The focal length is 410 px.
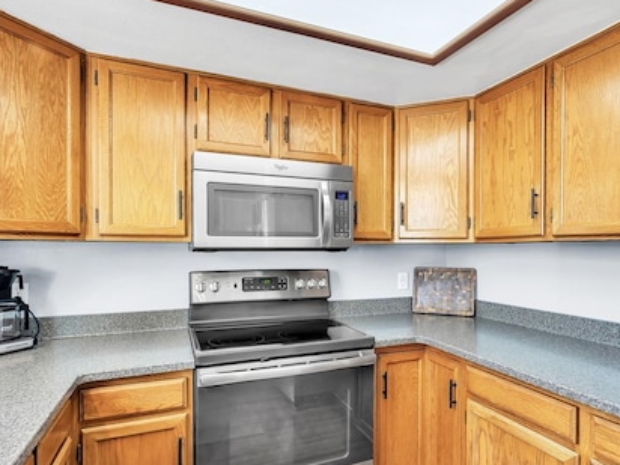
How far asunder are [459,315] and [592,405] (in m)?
1.35

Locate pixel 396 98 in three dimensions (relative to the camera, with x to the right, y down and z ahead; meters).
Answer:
(0.49, -0.74, 2.26)

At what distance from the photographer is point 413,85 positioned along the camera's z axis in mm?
2067

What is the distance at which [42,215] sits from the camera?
1742 mm

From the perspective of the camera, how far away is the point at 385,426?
195 centimetres

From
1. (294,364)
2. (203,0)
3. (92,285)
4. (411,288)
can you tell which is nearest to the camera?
(203,0)

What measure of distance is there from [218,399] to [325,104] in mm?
1548

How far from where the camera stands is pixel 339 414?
6.01ft

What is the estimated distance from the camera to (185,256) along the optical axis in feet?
7.49

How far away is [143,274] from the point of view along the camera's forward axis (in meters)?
2.22

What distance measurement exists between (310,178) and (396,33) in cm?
79

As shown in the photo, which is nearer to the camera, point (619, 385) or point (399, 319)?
point (619, 385)

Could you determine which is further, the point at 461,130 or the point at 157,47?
the point at 461,130

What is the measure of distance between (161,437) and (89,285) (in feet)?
2.96

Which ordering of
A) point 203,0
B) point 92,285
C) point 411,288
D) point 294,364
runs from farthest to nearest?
1. point 411,288
2. point 92,285
3. point 294,364
4. point 203,0

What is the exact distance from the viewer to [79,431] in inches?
60.5

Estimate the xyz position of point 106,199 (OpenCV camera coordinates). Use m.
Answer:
(-0.88, -0.14, 1.91)

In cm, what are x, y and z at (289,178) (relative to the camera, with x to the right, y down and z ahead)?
(-9, -27, 209)

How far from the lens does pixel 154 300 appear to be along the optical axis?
2.23 m

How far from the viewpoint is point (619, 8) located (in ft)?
4.34

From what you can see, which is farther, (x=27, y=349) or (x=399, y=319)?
(x=399, y=319)

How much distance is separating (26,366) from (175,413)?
562 mm

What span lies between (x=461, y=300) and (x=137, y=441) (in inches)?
74.7
